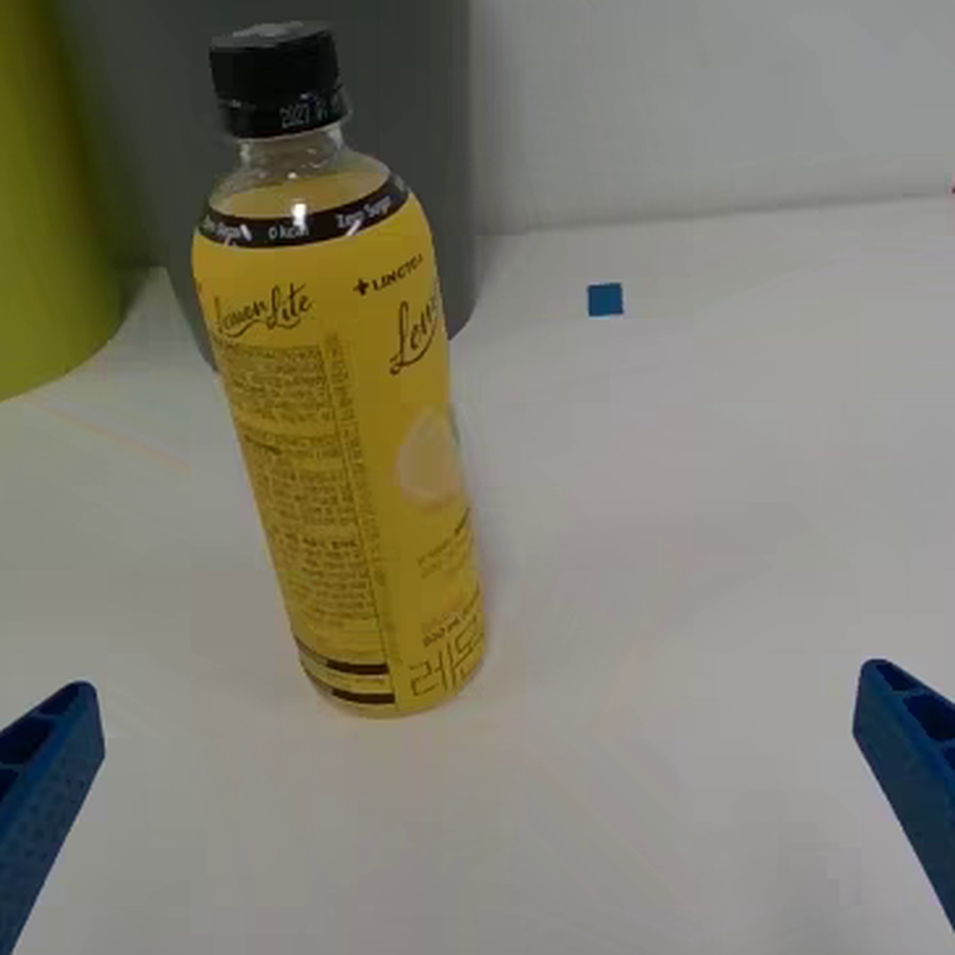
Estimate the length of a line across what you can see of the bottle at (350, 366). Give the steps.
Real span: about 5.9 cm
Endpoints: (226, 386), (446, 352)
Apparent span = sqrt((446 - 226)^2 + (386 - 352)^2) = 223 px
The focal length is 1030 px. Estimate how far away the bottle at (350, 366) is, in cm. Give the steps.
Distance = focal length * real span / apparent span = 1030 * 5.9 / 223 = 27.3 cm
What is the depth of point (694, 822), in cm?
28.2
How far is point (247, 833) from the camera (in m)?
0.293
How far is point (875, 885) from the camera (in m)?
0.260
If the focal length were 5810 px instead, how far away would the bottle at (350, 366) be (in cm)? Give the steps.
Distance = focal length * real span / apparent span = 5810 * 5.9 / 223 = 153.7 cm
